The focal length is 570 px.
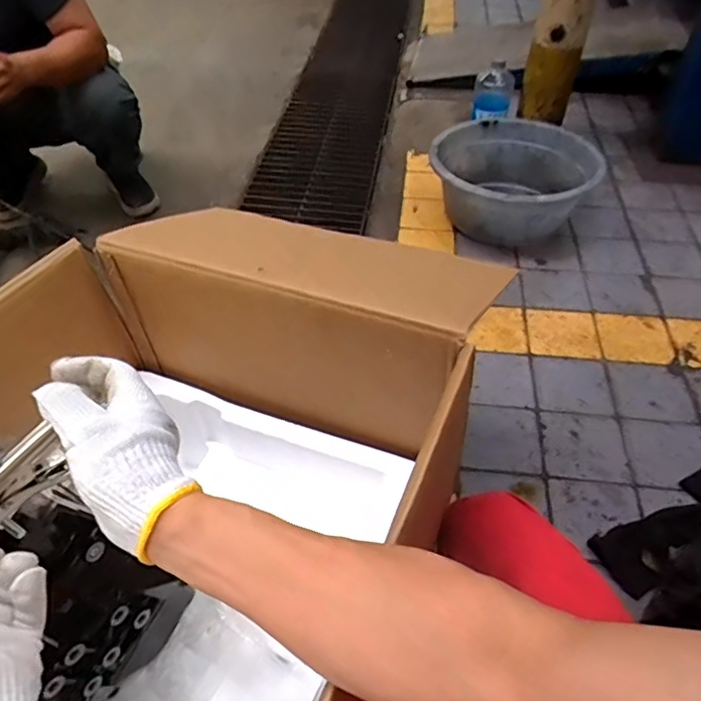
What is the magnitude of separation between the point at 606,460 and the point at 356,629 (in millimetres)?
854

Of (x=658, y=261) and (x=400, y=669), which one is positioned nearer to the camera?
(x=400, y=669)

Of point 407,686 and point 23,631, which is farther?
point 23,631

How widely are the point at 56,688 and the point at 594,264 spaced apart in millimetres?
1410

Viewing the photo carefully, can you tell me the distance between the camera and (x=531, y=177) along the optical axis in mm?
1726

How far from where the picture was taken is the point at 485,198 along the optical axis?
1.44 metres

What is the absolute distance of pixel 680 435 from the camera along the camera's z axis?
1.10 metres

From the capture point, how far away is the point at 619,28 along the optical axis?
2430mm

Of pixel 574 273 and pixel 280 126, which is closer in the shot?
pixel 574 273

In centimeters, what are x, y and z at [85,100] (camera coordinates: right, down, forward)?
(-64.5, -60.5, 140.7)

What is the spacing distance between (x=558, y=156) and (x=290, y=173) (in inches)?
32.60

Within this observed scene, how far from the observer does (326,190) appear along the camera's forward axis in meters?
1.86

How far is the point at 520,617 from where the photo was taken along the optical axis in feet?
1.10

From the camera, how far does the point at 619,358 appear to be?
125.3 centimetres

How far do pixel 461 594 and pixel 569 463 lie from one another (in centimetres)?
78.5

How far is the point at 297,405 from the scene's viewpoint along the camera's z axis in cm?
86.1

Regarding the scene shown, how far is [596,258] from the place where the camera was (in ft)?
4.91

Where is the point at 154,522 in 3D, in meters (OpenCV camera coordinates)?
(-0.128, 0.112, 0.365)

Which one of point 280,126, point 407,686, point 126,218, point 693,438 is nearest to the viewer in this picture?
point 407,686

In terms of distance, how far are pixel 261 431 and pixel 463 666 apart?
0.56 m

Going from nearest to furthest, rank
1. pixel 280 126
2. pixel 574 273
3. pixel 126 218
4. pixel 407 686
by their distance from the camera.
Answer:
1. pixel 407 686
2. pixel 574 273
3. pixel 126 218
4. pixel 280 126

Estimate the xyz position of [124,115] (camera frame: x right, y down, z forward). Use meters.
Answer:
(-0.568, -0.587, 1.455)

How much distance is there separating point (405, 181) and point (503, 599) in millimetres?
1614
